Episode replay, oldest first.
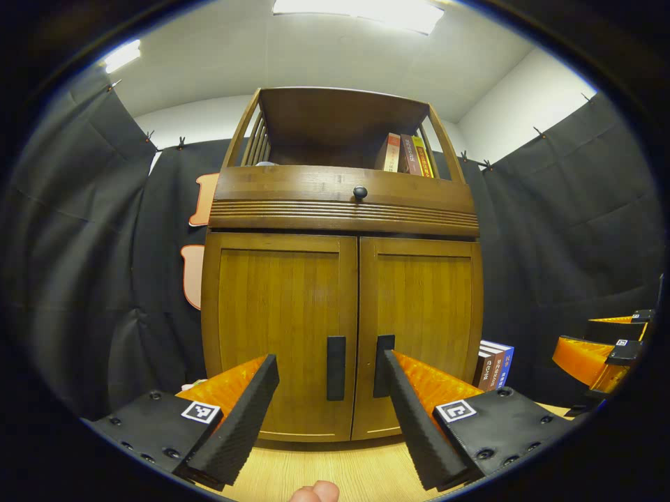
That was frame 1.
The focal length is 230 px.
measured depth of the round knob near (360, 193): 15.5 in.
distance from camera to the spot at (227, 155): 16.8 in.
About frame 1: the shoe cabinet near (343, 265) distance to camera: 15.1 in.
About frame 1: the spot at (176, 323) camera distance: 31.0 in.
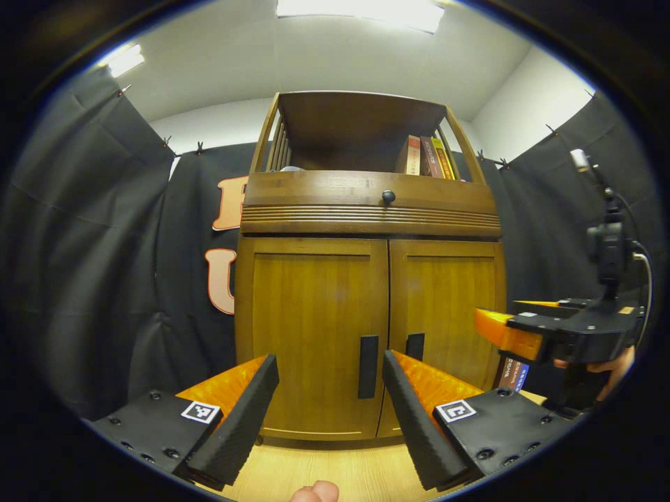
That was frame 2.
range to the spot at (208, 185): 38.3 in.
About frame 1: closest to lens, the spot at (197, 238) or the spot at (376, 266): The spot at (376, 266).
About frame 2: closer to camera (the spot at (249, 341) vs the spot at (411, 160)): The spot at (249, 341).
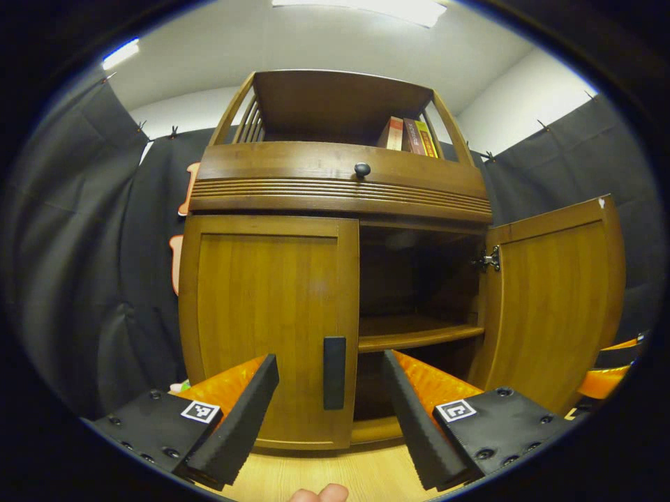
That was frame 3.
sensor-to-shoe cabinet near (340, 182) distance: 13.5 in.
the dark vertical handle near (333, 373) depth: 10.6 in.
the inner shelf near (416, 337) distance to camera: 13.5 in.
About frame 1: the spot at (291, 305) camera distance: 14.2 in.
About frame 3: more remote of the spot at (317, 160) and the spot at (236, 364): The spot at (317, 160).
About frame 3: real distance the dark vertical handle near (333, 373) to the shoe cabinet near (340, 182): 12.9 in.
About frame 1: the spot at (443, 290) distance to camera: 15.8 in.
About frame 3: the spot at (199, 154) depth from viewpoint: 33.6 in.
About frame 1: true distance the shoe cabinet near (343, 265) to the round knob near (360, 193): 6.0 in.
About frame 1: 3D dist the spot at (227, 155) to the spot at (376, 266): 16.8 in.
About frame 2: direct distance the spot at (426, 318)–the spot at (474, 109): 99.4 in.
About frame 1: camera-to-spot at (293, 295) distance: 14.4 in.
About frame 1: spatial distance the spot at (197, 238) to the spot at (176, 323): 18.2 in.
